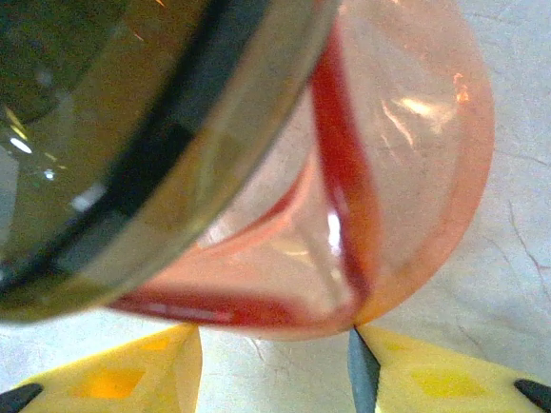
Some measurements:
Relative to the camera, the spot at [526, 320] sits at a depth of 0.084 metres.
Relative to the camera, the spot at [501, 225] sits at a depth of 0.090 metres.
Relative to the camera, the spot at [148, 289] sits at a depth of 0.140 metres.
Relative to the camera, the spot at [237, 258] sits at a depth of 0.124 metres.
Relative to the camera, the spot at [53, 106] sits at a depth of 0.178 metres.
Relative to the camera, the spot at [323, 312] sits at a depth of 0.110 metres.
